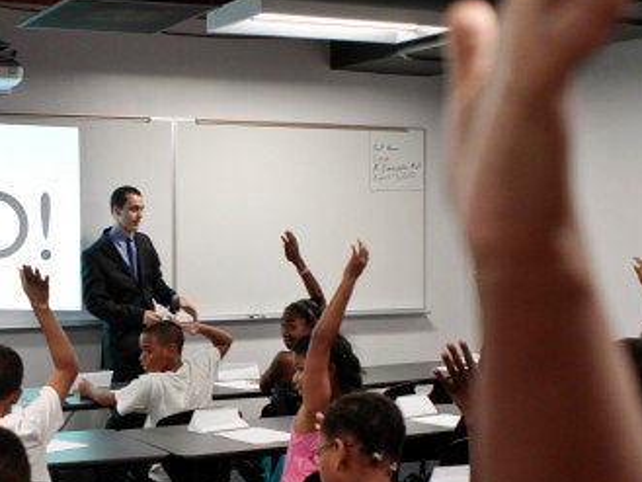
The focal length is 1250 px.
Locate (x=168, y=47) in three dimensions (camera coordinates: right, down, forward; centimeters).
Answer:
(-108, -137, 880)

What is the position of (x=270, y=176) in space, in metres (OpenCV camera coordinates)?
(-0.37, -0.47, 9.05)

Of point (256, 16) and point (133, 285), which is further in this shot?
point (133, 285)

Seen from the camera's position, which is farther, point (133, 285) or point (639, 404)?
point (133, 285)

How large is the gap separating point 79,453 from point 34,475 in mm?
675

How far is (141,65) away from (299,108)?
49.6 inches

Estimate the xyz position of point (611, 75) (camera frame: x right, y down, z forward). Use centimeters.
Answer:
(207, -118, 902)

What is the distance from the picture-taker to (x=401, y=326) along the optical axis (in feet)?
31.9

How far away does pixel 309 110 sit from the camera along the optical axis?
9.29 m

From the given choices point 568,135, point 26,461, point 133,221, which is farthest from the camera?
point 133,221

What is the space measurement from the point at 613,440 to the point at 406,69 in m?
9.36

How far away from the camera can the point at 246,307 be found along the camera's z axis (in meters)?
8.93

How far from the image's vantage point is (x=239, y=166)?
351 inches

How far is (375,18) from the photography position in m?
6.68

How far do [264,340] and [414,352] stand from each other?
137 cm

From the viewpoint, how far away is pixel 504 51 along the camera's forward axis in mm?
326

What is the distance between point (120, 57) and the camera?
8.59 m

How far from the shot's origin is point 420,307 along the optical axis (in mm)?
9820

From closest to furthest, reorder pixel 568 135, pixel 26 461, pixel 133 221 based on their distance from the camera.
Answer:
pixel 568 135 < pixel 26 461 < pixel 133 221

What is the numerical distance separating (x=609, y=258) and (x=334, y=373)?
16.0ft

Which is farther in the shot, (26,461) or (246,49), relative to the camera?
(246,49)

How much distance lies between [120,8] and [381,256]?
12.8 feet

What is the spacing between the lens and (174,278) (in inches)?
341
